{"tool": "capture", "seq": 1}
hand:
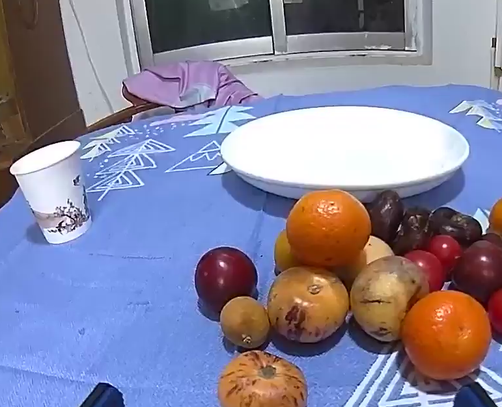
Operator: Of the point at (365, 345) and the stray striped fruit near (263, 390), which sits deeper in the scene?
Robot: The point at (365, 345)
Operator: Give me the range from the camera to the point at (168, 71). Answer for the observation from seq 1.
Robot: 123.7 cm
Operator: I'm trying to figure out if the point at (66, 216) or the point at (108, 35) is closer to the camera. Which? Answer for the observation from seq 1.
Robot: The point at (66, 216)
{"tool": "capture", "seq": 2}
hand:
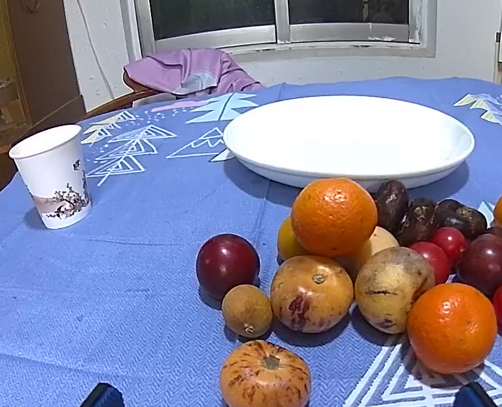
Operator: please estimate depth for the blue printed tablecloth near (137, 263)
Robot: 29.0 cm
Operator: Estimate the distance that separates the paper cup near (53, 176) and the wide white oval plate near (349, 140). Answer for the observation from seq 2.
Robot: 31.5 cm
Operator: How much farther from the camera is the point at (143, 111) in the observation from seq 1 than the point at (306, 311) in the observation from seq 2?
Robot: 107.0 cm
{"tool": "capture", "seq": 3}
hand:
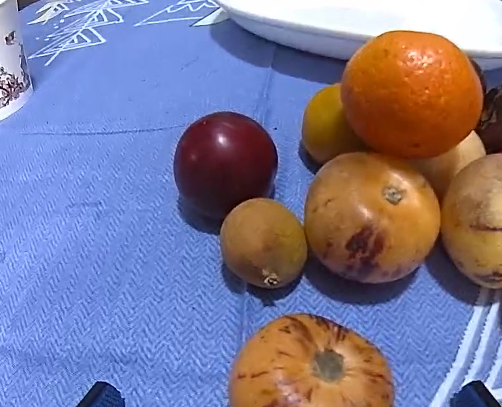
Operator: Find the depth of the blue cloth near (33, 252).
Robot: 15.3 cm
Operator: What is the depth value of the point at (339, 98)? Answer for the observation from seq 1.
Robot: 67.5 cm
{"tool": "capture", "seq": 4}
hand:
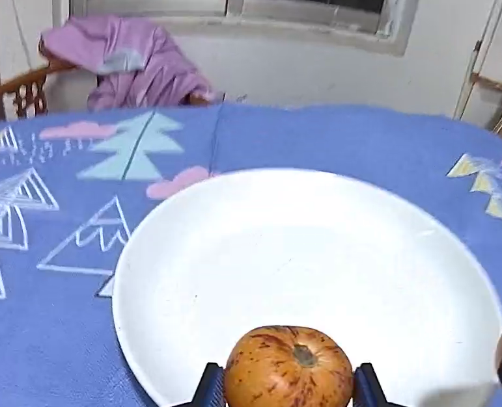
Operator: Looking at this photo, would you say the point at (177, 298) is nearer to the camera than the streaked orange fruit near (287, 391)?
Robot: No
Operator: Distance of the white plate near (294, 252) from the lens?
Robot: 30.7 cm
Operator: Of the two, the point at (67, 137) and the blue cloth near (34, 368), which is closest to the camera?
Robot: The blue cloth near (34, 368)
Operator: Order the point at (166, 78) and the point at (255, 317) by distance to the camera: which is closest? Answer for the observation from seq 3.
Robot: The point at (255, 317)
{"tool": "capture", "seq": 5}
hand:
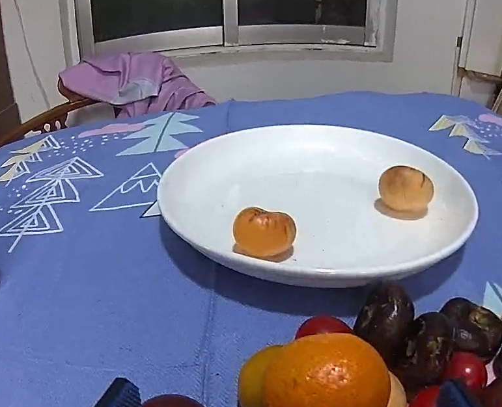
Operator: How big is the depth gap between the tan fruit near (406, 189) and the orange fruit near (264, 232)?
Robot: 4.6 cm
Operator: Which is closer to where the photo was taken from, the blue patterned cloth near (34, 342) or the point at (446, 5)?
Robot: The blue patterned cloth near (34, 342)
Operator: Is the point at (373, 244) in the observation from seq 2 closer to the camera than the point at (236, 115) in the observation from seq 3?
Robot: No
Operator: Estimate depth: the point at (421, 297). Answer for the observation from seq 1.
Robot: 19.7 cm
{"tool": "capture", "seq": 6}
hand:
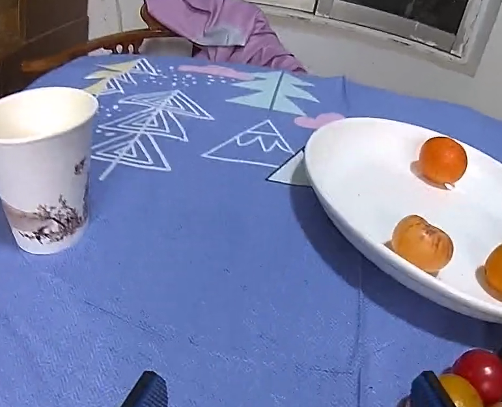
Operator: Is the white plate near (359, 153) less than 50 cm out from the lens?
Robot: Yes
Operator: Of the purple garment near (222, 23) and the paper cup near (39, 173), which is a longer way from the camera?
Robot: The purple garment
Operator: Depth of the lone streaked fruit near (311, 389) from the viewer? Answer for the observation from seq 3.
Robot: 7.9 cm
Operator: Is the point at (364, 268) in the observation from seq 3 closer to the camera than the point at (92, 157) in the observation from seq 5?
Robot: Yes
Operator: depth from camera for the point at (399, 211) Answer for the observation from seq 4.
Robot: 32.6 cm
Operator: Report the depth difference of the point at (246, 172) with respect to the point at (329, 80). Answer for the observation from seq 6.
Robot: -22.0 cm
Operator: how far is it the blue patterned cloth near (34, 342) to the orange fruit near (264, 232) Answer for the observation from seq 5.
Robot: 16.9 cm
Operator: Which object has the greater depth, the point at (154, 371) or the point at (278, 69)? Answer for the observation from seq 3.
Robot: The point at (278, 69)
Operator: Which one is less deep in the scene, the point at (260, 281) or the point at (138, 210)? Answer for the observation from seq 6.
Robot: The point at (260, 281)
